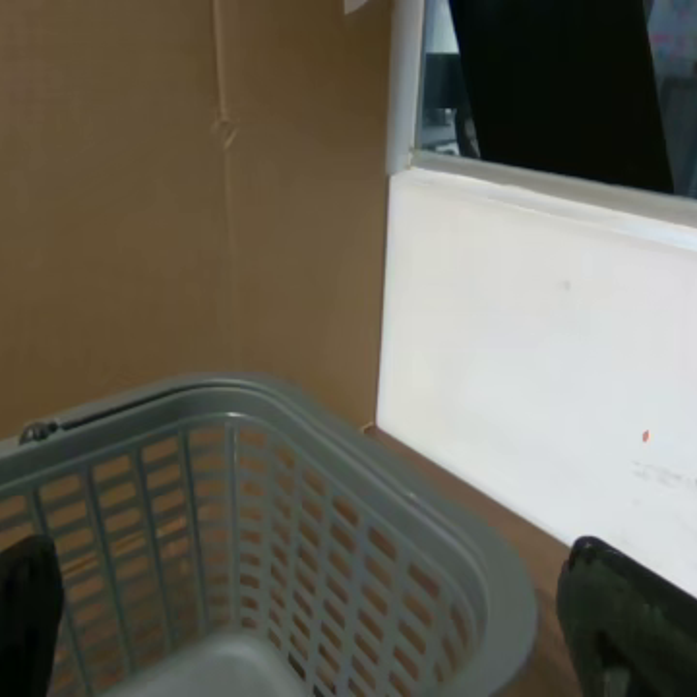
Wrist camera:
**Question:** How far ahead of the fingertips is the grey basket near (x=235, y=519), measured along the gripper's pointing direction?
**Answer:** 12.4 in

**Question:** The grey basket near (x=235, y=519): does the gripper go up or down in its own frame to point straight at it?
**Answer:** down

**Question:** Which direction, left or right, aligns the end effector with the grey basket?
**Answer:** left

